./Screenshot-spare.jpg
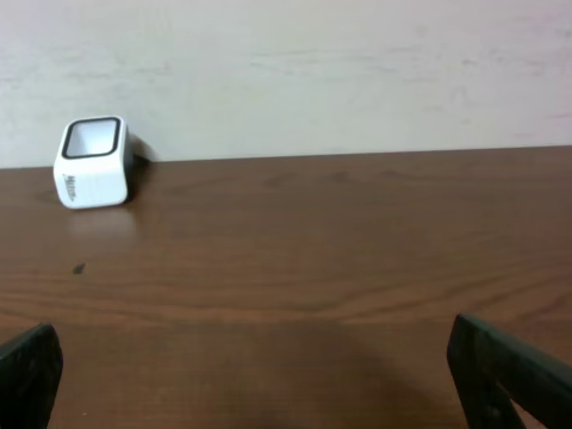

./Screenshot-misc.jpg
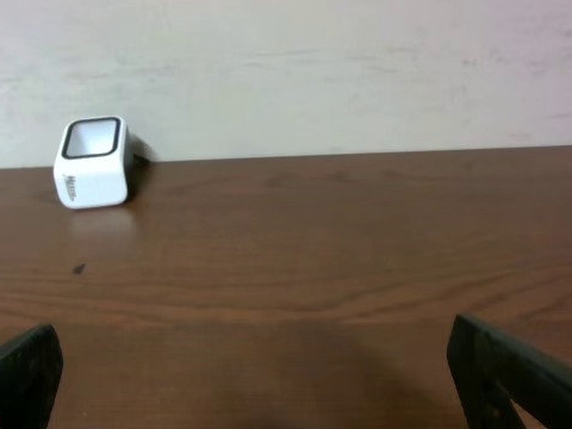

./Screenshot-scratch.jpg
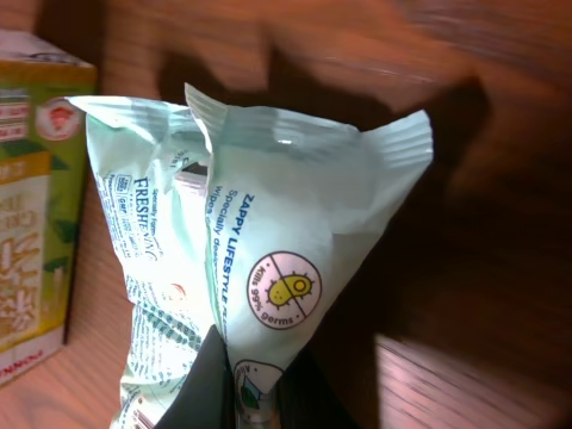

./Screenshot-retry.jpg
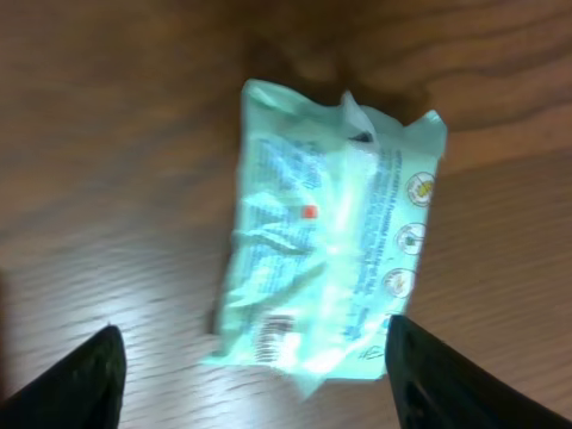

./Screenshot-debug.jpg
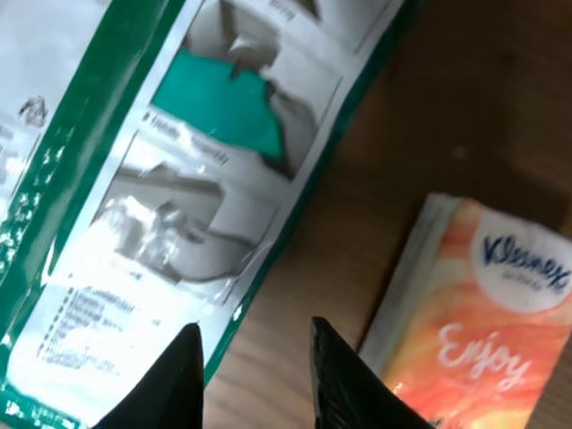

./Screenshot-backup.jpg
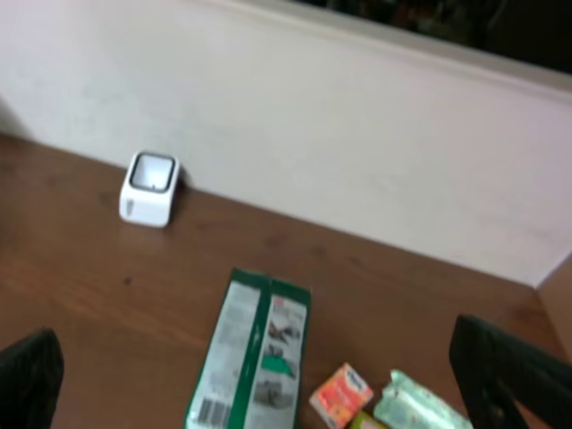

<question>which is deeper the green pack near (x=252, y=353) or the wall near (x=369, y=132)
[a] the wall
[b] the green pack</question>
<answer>[a]</answer>
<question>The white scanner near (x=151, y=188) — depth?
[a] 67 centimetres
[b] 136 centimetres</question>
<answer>[a]</answer>
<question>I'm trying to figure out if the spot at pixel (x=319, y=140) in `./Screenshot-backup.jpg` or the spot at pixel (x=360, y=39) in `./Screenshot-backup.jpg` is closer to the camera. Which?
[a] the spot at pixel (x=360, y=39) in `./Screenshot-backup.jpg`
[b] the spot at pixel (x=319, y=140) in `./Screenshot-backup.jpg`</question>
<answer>[a]</answer>
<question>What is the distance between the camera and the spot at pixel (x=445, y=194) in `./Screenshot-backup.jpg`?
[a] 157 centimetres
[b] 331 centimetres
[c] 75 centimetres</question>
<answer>[c]</answer>
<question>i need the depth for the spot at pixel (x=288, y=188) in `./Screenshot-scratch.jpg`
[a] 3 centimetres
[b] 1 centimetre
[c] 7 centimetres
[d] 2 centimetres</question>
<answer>[c]</answer>
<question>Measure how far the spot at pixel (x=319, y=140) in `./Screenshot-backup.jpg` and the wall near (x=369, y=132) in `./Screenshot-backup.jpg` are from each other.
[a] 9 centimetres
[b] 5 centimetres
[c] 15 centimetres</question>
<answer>[a]</answer>
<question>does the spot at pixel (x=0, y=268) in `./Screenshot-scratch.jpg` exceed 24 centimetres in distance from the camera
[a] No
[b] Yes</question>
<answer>[a]</answer>
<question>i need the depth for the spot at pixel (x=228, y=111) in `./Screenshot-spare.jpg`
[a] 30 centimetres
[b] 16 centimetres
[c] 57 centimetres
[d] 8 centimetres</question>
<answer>[c]</answer>
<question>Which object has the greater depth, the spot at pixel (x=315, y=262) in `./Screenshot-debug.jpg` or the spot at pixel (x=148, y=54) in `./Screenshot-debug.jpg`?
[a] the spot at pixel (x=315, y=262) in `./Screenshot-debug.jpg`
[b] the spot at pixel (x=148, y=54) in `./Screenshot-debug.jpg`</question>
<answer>[a]</answer>
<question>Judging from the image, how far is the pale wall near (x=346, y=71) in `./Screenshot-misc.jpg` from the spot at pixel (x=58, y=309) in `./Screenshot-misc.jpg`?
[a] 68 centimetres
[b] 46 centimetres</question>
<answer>[b]</answer>
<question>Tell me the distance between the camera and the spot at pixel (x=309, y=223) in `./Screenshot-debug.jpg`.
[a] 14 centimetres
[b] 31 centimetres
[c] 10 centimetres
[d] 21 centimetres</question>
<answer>[a]</answer>
